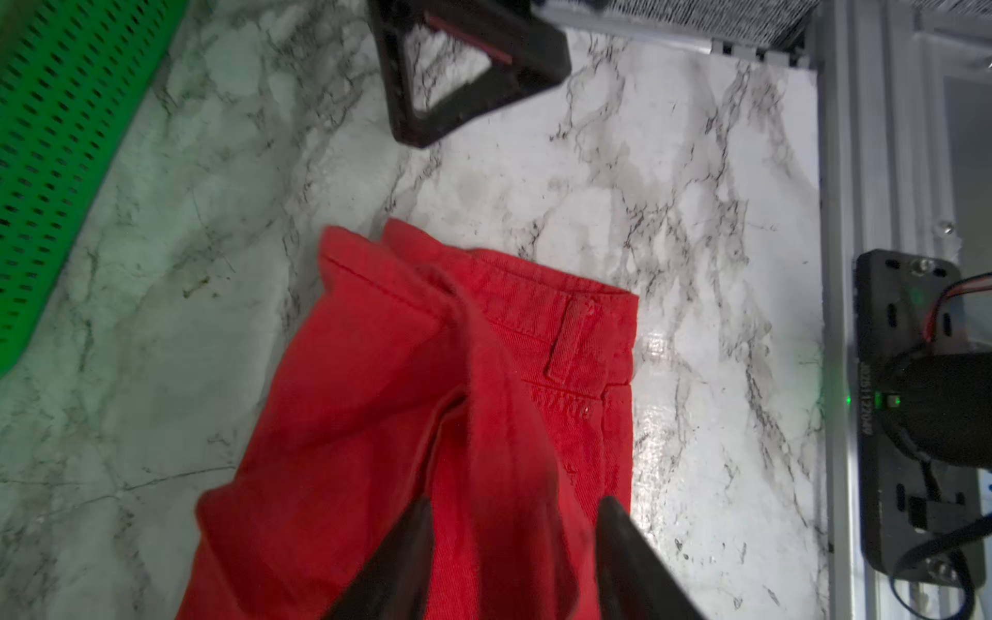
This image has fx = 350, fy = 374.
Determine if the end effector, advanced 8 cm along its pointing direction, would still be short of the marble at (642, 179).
Yes

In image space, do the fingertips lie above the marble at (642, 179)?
No

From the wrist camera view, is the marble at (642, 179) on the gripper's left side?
No

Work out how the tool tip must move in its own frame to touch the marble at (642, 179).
Right 9.6 cm; up 5.8 cm; forward 19.7 cm

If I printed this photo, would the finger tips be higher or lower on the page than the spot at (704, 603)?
Higher

